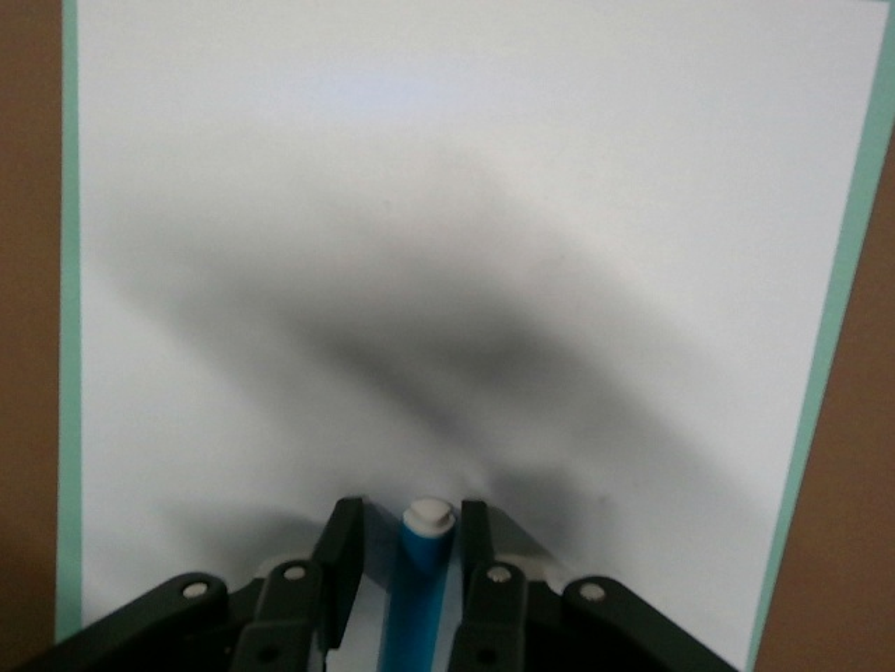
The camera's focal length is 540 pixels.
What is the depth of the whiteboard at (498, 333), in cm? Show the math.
Actual span ≈ 21.2 cm
Opposite edges: (81, 333), (814, 333)
Span in pixels = 814 − 81 = 733 px
Distance = focal length × actual span / span in pixels = 540 × 21.2 / 733 = 15.6 cm
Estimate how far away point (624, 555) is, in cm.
16.3
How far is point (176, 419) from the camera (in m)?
0.16
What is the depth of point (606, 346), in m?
0.15
